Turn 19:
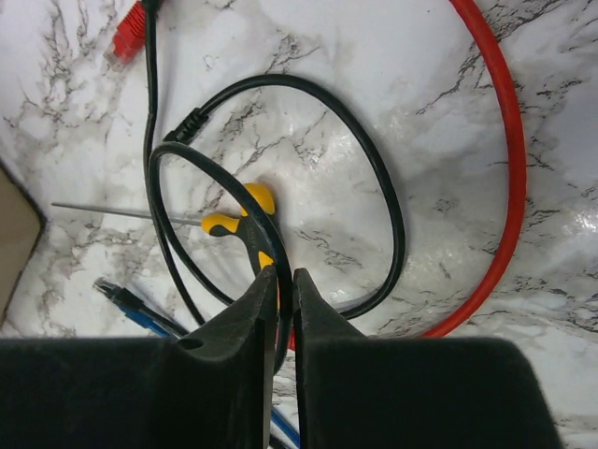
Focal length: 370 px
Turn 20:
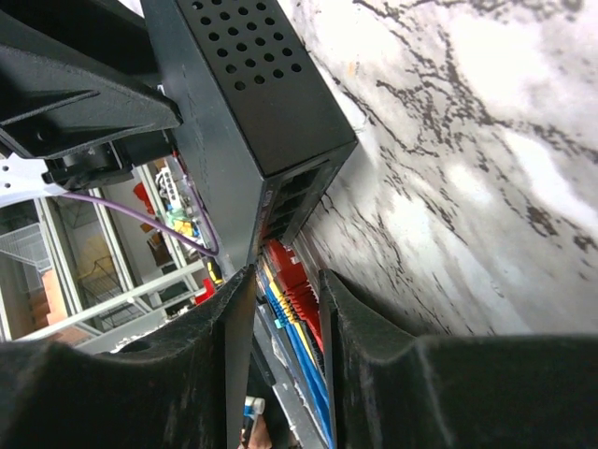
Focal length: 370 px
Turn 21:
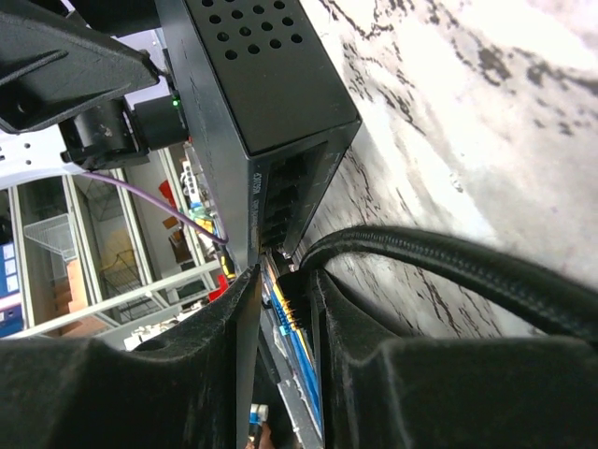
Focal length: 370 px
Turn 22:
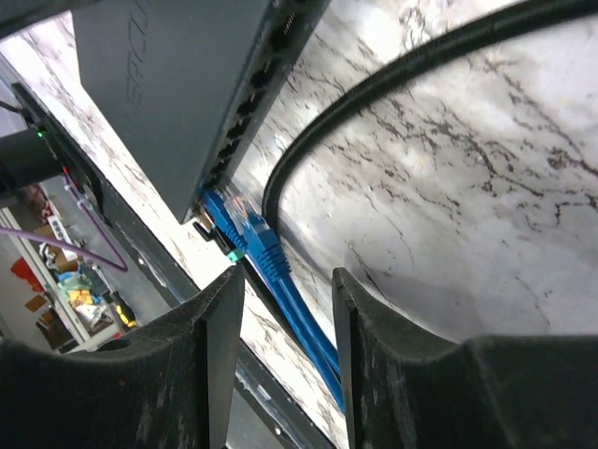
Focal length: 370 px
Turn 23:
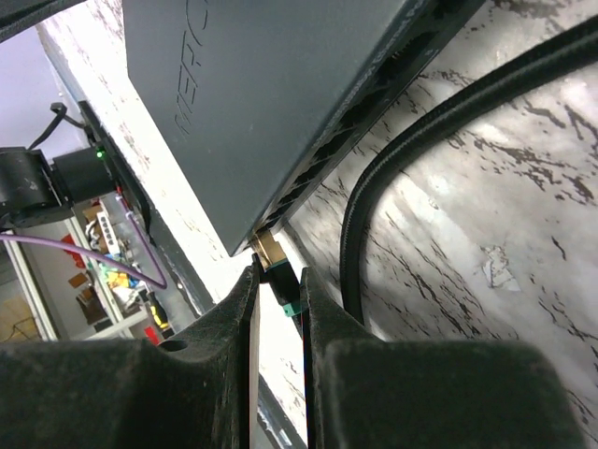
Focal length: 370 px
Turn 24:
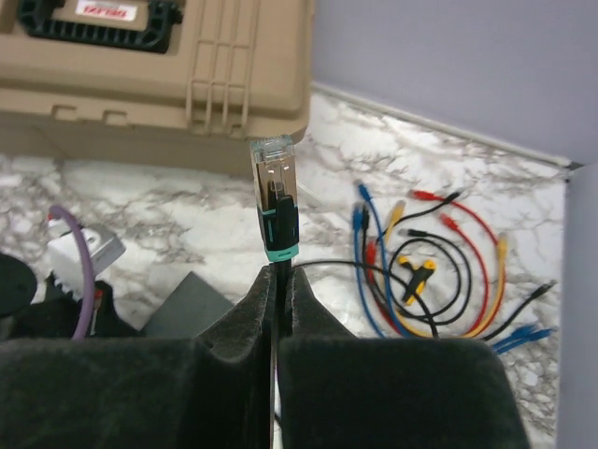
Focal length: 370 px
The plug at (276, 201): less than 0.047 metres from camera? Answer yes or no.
no
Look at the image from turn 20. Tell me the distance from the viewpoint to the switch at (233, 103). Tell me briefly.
The depth is 0.083 metres.
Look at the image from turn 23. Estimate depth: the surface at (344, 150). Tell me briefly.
Close to 0.095 metres.
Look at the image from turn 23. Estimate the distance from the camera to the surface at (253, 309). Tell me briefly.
That's 0.098 metres.
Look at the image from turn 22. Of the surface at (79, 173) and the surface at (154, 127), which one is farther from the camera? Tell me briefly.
I think the surface at (79, 173).
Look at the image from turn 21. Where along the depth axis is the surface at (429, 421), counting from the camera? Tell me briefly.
The camera is 0.029 metres from the surface at (429, 421).
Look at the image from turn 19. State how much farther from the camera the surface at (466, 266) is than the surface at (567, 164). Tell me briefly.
The surface at (466, 266) sits 0.034 metres further back.
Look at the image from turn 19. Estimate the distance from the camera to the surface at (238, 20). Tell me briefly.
Maybe 0.174 metres.
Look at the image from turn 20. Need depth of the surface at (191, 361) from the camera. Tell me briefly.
It's 0.064 metres away.
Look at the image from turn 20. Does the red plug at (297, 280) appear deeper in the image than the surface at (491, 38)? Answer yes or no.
yes
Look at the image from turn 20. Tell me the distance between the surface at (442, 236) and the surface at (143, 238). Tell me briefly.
Roughly 2.489 metres in a straight line.
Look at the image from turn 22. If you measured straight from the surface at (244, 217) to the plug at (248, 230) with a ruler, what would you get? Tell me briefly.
About 0.006 metres.
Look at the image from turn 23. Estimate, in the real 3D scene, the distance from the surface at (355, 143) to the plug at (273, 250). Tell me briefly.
About 0.054 metres, straight-line.
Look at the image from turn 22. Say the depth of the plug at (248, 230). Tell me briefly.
Close to 0.171 metres.
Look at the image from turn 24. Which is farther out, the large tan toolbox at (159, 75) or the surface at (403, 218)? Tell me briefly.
The surface at (403, 218) is farther.
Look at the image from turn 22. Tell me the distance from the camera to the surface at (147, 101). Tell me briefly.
0.154 metres.
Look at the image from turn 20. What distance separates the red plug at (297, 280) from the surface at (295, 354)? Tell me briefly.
Looks like 0.215 metres.
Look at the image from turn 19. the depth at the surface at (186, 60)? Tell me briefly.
The camera is 0.199 metres from the surface at (186, 60).
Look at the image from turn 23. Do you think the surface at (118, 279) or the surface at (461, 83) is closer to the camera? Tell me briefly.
the surface at (461, 83)
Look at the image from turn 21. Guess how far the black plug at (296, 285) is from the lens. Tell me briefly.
I'd estimate 0.148 metres.
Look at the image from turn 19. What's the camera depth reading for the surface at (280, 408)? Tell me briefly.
It's 0.282 metres away.
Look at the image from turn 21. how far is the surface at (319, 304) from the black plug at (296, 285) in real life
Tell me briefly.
0.047 metres or so.
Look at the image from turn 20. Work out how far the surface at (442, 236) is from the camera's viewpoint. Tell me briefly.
Depth: 0.073 metres.
